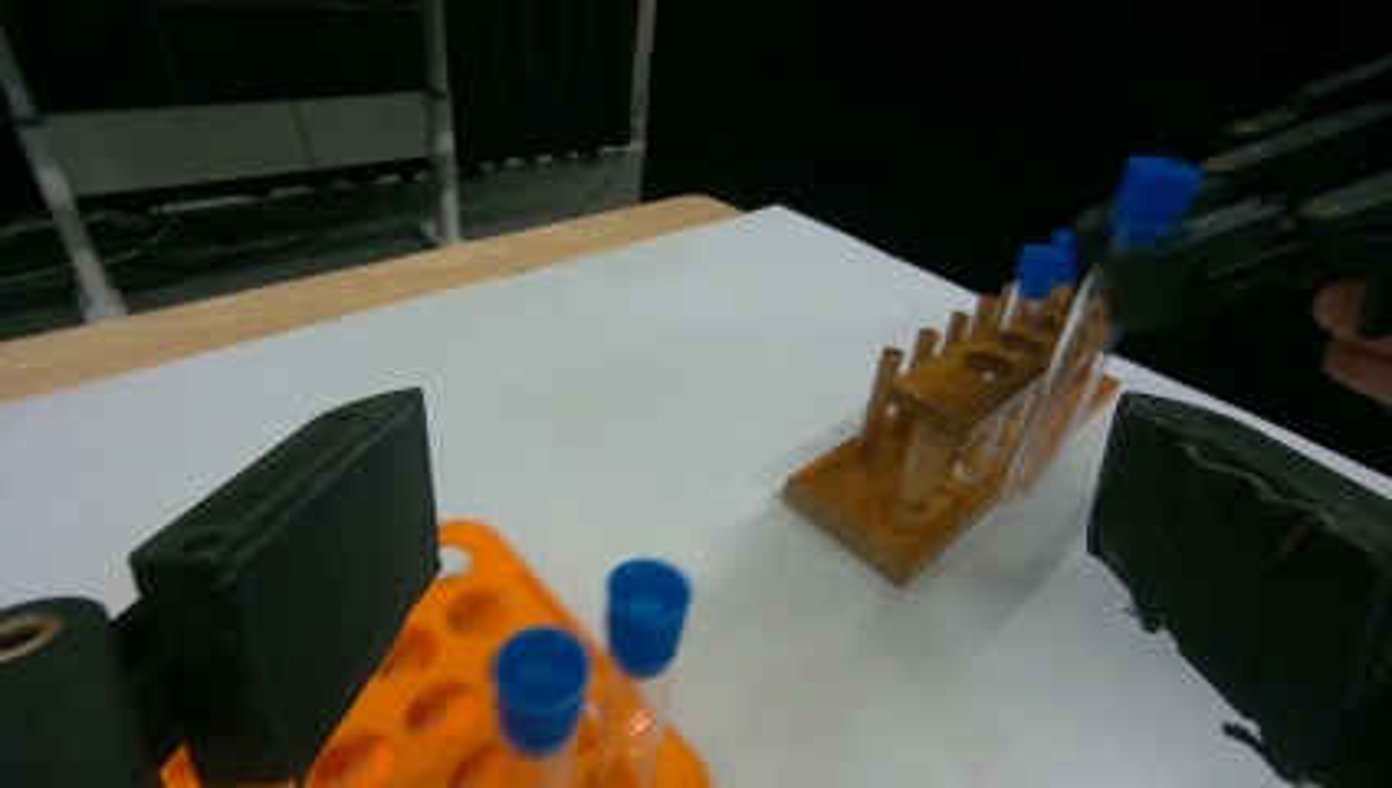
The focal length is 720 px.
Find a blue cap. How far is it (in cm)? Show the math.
Pixel: (651, 592)
Edge pixels: (648, 559), (648, 674)
Apparent span = 674 - 559 = 115 px
Actual span ~ 2.2 cm
Distance = focal length * actual span / apparent span = 720 * 2.2 / 115 = 13.8 cm
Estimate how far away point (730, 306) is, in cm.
48.6
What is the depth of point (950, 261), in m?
1.097
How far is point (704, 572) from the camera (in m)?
0.293
